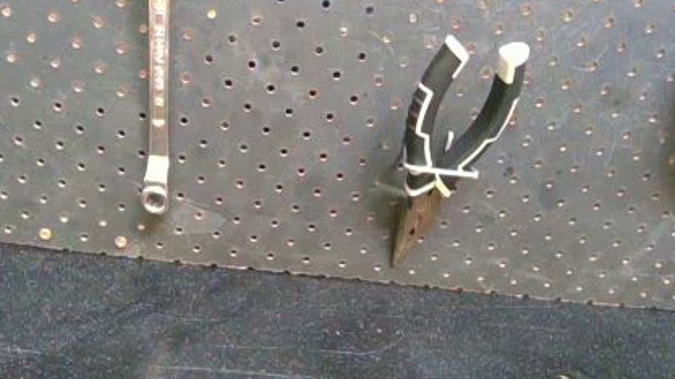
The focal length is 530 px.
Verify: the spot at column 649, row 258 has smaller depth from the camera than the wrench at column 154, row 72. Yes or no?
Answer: No
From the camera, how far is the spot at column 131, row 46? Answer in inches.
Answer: About 12 in.
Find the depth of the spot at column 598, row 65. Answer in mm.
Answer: The depth is 338 mm.
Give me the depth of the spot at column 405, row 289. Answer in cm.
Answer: Close to 38 cm.
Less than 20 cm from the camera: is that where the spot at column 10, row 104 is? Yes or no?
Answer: No
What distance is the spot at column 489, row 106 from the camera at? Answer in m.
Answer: The depth is 0.30 m.
